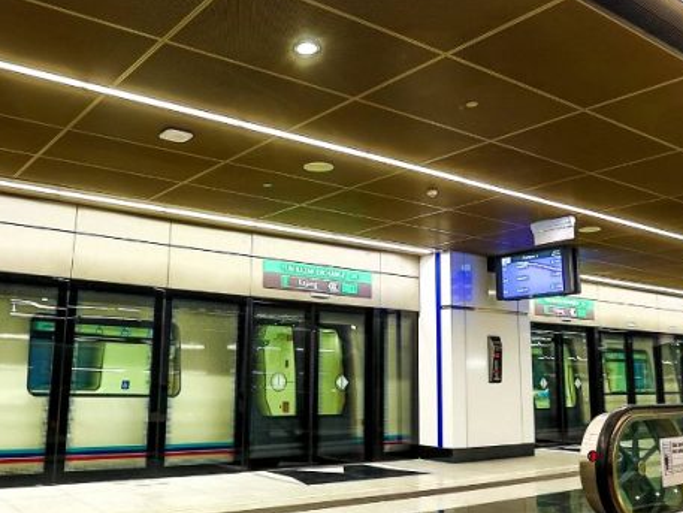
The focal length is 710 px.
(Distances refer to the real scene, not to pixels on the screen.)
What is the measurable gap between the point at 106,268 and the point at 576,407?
33.3 feet

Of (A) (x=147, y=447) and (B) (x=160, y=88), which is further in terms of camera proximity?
(A) (x=147, y=447)

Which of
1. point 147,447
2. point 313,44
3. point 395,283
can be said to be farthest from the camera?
point 395,283

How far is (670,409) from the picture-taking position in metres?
5.68

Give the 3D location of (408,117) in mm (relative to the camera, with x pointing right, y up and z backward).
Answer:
(515, 1078, -5458)

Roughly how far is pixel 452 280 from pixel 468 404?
6.27ft

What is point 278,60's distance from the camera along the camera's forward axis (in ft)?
14.8

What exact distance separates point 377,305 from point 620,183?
15.4 feet

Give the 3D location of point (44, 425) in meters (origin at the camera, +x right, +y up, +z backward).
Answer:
(-3.43, -1.94, -8.18)

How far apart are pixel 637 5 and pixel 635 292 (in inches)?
504

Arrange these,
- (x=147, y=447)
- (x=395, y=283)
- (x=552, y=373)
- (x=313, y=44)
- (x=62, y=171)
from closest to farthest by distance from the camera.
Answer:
1. (x=313, y=44)
2. (x=62, y=171)
3. (x=147, y=447)
4. (x=395, y=283)
5. (x=552, y=373)

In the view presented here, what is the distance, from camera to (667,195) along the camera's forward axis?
769cm

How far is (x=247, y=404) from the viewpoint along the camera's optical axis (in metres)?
9.57

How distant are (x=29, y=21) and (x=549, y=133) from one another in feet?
12.9

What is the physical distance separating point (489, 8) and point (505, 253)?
7546 mm

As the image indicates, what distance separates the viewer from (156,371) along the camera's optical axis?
351 inches

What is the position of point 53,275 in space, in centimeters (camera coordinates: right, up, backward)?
(-339, -22, -828)

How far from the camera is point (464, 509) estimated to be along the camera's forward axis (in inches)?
288

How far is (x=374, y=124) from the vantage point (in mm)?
5630

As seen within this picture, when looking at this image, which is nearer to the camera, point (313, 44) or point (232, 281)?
point (313, 44)

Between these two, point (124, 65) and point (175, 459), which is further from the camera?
point (175, 459)

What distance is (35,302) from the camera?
831 centimetres

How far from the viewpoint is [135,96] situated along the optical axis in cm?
516
